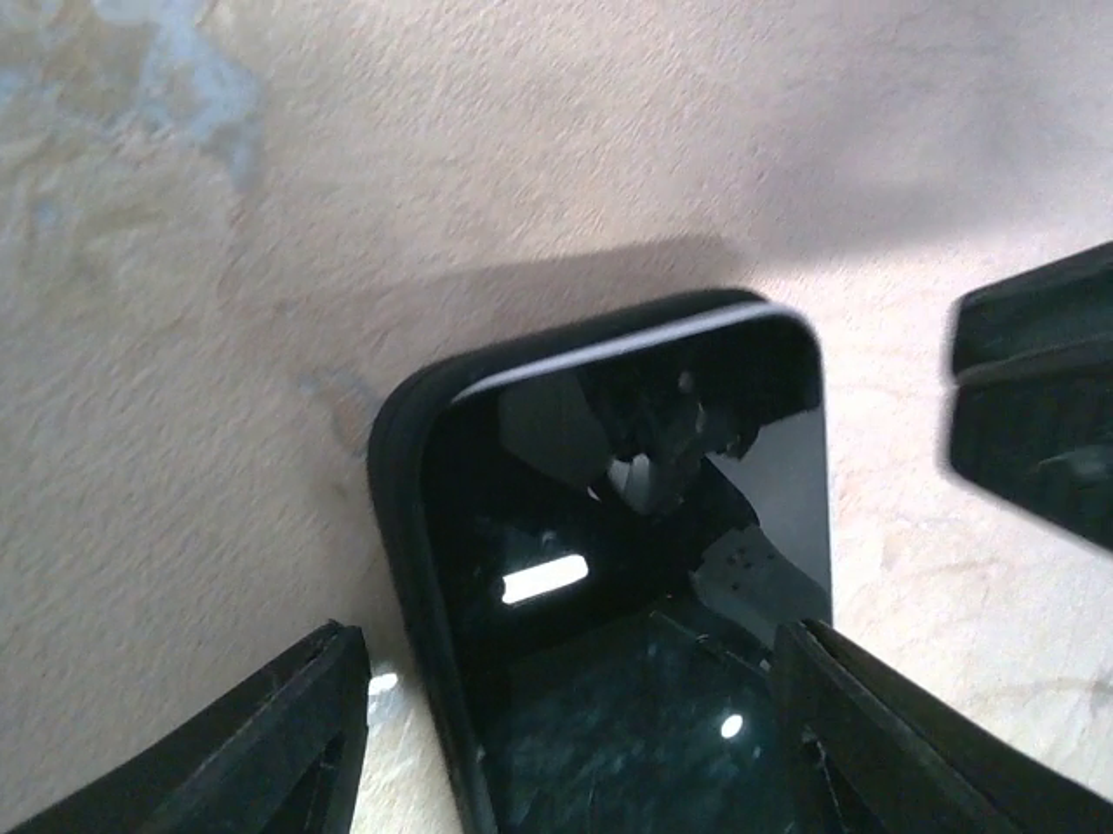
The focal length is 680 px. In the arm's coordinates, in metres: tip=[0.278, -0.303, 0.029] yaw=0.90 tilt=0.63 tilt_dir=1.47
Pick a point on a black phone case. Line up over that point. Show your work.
Black phone case: pixel (407, 416)
Where the gripper would land: (557, 651)
Gap right in the image ≈ -0.021 m
Gap up in the image ≈ 0.036 m
Image right, in the arm's axes = (cos(yaw), sin(yaw)) = (cos(0.90), sin(0.90)) = (0.622, 0.783)
Image up, in the arm's axes = (-sin(yaw), cos(yaw)) = (-0.783, 0.622)
Move = gap right * image right + gap up * image up = -0.021 * (0.622, 0.783) + 0.036 * (-0.783, 0.622) = (-0.041, 0.006) m
Goal = tip + move = (0.278, -0.303) + (-0.041, 0.006) = (0.237, -0.297) m
Length of the move = sqrt((-0.041)^2 + 0.006^2) = 0.041 m
Lined up to begin with (within 0.02 m)? 0.041 >= 0.02, so no
